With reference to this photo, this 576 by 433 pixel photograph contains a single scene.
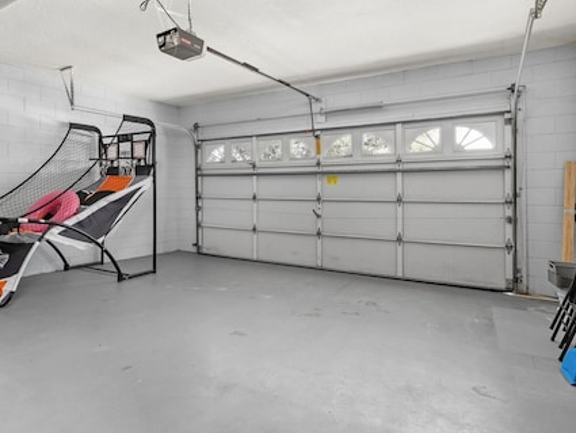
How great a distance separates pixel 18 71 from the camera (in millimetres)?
4612

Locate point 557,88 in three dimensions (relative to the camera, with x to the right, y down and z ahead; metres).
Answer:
(2.97, -1.43, 4.33)

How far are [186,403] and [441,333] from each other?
216 cm

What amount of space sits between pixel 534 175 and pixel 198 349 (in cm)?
414

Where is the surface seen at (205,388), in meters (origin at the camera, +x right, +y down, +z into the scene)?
(-0.49, 1.00, 2.20)

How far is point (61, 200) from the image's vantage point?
4399 mm

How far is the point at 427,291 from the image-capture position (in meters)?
4.61

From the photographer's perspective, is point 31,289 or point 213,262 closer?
point 31,289

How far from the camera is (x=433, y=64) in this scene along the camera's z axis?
4895 millimetres

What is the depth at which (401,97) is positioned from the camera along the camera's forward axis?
511 centimetres

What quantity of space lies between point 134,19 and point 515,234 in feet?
15.7

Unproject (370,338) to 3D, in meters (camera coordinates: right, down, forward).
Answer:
(0.64, 0.96, 3.06)

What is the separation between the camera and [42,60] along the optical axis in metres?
4.44

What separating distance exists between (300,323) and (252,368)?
3.09ft

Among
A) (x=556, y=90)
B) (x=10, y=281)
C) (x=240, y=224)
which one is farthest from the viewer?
(x=240, y=224)

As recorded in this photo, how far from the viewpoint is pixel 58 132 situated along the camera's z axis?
5099 millimetres

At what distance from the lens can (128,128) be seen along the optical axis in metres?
6.04

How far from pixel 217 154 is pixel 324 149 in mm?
2134

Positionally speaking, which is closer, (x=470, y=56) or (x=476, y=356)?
(x=476, y=356)

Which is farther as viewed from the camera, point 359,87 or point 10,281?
point 359,87

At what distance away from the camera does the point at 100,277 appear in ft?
16.0

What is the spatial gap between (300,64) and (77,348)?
4.01 metres

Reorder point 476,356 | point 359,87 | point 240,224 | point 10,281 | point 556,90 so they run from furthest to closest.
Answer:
point 240,224
point 359,87
point 556,90
point 10,281
point 476,356
